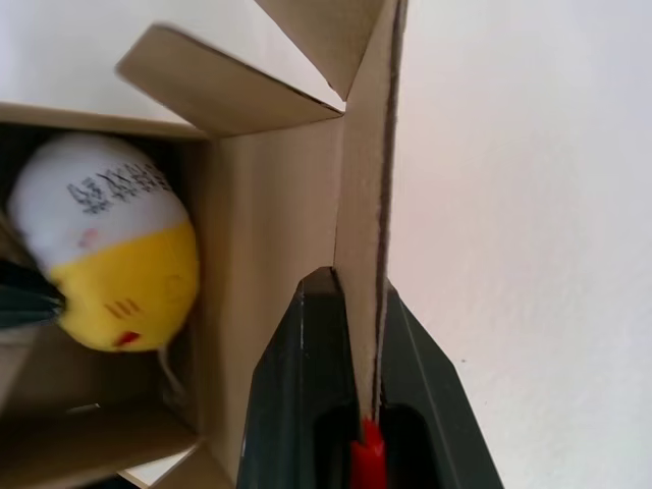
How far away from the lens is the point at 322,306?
0.073 metres

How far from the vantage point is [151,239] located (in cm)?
14.3

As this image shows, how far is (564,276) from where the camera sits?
7.94 inches

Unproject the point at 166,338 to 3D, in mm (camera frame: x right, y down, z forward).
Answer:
(-55, 38, 151)

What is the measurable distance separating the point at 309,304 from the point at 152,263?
0.089 m

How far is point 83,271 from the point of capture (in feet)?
0.440

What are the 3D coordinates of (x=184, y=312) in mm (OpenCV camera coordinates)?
(-49, 28, 152)

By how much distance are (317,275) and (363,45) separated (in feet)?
0.154

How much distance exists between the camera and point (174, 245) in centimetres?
14.8

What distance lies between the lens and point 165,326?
148 mm

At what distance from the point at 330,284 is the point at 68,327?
0.357 ft

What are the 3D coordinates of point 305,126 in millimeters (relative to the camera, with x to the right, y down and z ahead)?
(-2, -30, 111)

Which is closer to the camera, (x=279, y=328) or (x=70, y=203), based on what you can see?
(x=279, y=328)

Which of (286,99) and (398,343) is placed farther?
(286,99)

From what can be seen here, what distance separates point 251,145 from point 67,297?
0.081 m

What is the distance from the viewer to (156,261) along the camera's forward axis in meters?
0.144

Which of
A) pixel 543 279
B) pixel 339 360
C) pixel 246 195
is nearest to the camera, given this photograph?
pixel 339 360

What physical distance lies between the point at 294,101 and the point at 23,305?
0.110 m

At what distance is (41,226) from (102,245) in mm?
20

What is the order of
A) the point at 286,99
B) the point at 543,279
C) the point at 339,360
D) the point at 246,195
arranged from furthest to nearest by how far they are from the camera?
1. the point at 543,279
2. the point at 246,195
3. the point at 286,99
4. the point at 339,360

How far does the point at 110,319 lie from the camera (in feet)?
0.453

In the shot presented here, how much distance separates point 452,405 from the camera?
0.061 meters

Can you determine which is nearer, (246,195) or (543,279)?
(246,195)
